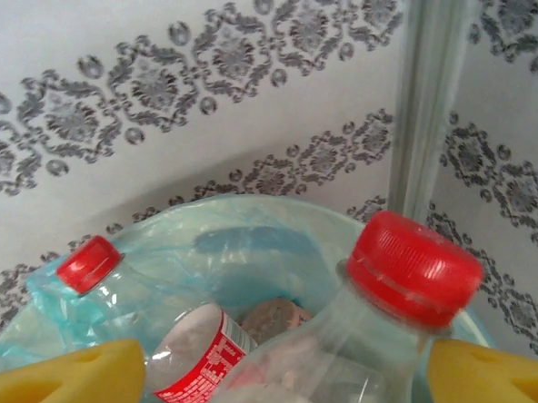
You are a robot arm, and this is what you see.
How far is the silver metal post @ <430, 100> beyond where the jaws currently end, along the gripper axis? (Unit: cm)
27.3 centimeters.
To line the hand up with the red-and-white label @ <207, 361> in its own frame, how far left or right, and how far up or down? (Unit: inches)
1.7 inches left; 3.2 inches down.
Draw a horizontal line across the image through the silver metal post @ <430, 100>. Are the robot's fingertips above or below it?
Below.
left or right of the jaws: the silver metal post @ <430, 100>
Right.
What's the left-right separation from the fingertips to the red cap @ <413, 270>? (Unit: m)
0.029 meters right.
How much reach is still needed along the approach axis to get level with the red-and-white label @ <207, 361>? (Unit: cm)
7.4 centimeters.
